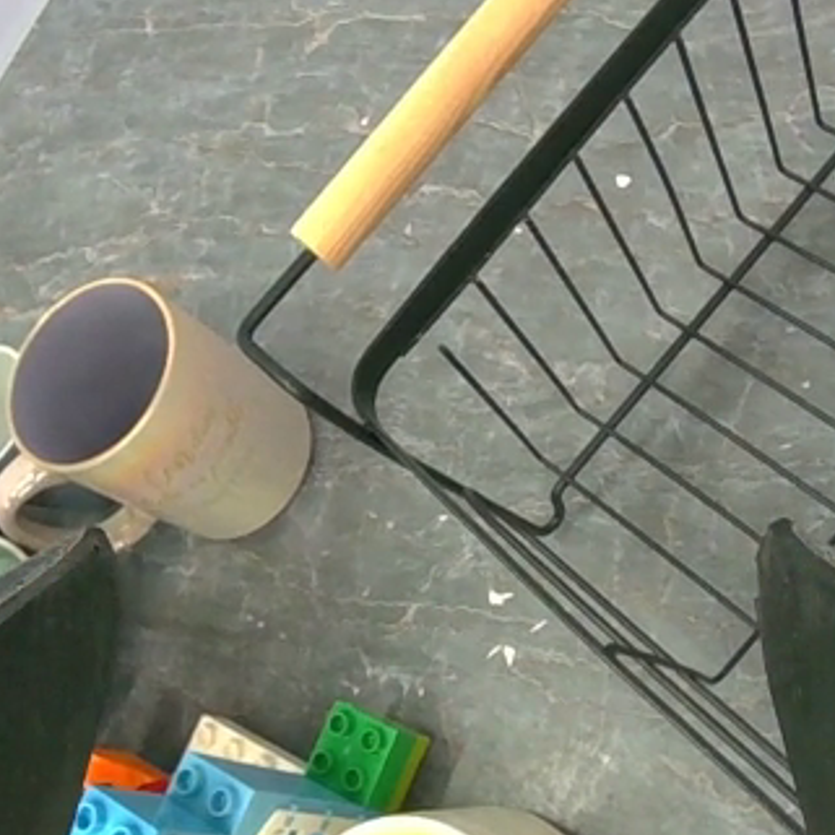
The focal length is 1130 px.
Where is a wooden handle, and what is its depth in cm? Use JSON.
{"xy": [495, 37], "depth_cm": 32.4}
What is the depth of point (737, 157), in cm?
50.6
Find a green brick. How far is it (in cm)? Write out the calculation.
Position in the image: (365, 763)
Endpoints: (317, 737), (413, 778)
Size in the image = sqrt((413 - 317)^2 + (778 - 737)^2) = 104 px
Real size ≈ 4.1 cm
Depth = focal length * real size / size in the image = 1130 * 4.1 / 104 = 44.5 cm
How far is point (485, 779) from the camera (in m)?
0.455
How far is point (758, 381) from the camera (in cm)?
45.8
